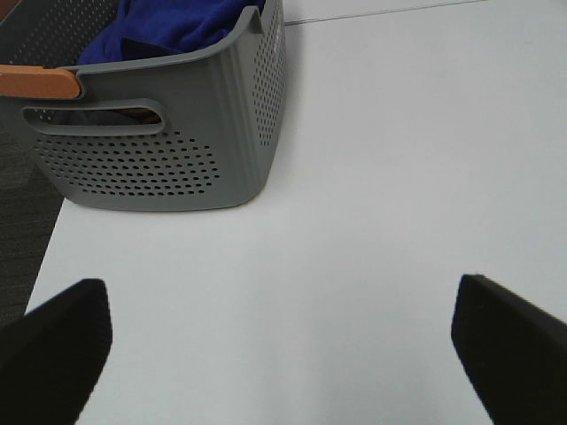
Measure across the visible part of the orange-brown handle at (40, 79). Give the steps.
True size ~ 2.5 cm
Endpoints: (39, 99), (41, 67)
Size in the image = sqrt((41 - 39)**2 + (99 - 67)**2) = 32 px
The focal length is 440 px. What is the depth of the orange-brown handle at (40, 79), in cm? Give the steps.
Distance from the camera = focal length * true size / size in the image = 440 * 2.5 / 32 = 34.4 cm
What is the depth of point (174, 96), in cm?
33.5
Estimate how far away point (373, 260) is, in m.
0.406
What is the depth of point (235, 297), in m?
0.397
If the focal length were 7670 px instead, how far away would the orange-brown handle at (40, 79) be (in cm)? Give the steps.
Distance from the camera = focal length * true size / size in the image = 7670 * 2.5 / 32 = 599.2 cm
